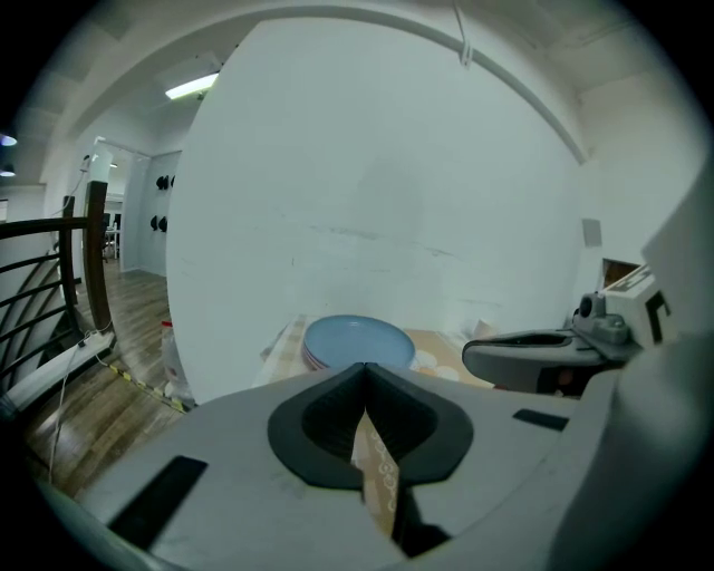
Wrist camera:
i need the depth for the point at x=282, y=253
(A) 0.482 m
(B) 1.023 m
(A) 0.482 m
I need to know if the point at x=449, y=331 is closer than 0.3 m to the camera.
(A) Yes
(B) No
(B) No
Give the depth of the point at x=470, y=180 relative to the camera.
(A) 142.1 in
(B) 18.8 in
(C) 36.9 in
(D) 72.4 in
(B) 18.8 in
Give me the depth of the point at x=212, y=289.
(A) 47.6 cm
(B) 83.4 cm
(A) 47.6 cm
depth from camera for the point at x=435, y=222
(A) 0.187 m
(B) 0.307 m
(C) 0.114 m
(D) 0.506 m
(D) 0.506 m
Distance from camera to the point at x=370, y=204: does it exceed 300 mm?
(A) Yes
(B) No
(A) Yes
